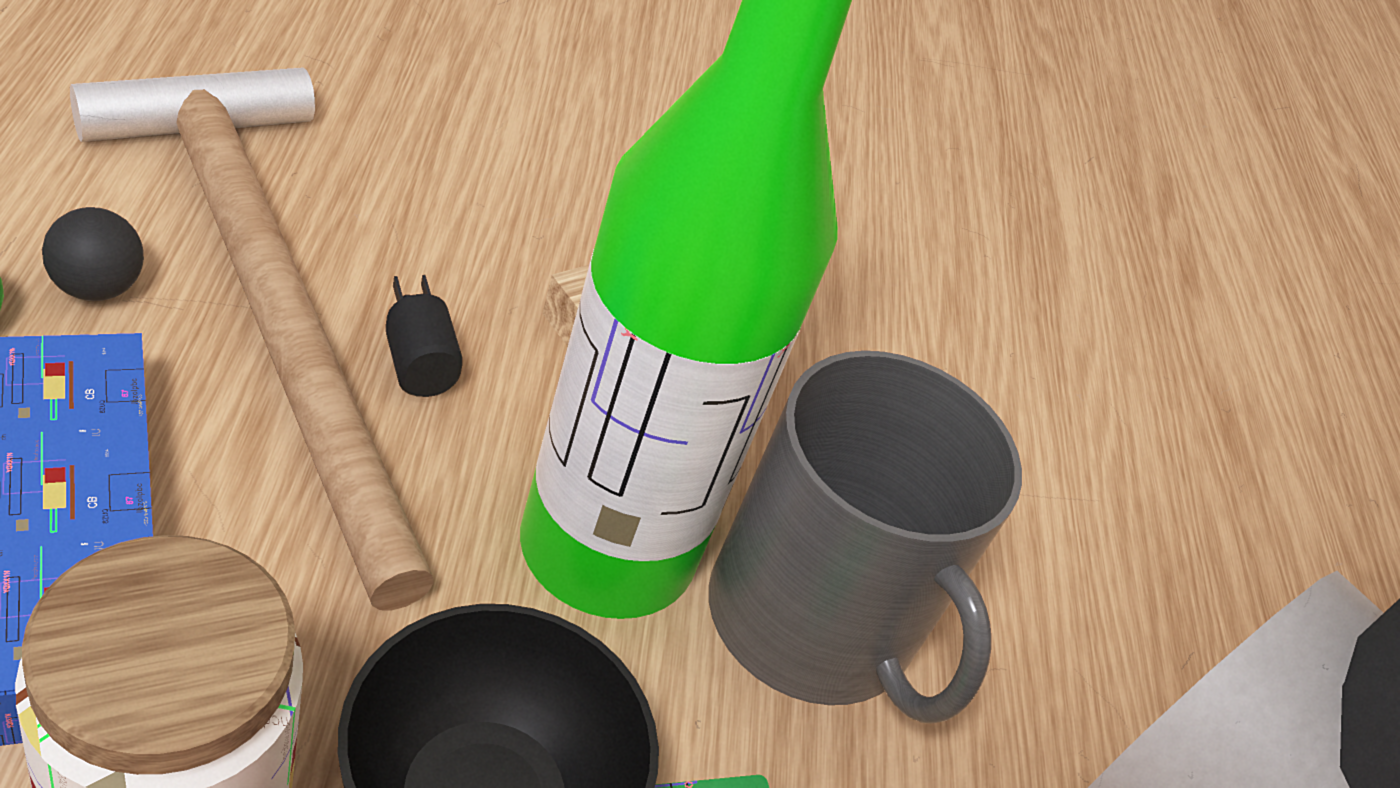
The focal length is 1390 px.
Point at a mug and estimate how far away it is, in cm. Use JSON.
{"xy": [849, 571], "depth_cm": 49.7}
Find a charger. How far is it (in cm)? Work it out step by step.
Location: (423, 342)
Opposite edges: (411, 295), (436, 394)
Apparent span = √((436 - 411)² + (394 - 295)²) = 102 px
True span ≈ 4.4 cm
Depth = focal length × true span / apparent span = 1390 × 4.4 / 102 = 60.0 cm
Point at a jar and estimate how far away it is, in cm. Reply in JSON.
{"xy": [161, 671], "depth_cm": 36.5}
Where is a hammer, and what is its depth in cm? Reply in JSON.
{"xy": [274, 293], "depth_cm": 59.8}
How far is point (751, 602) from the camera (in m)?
0.539
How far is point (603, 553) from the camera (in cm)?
52.9
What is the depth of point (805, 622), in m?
0.523
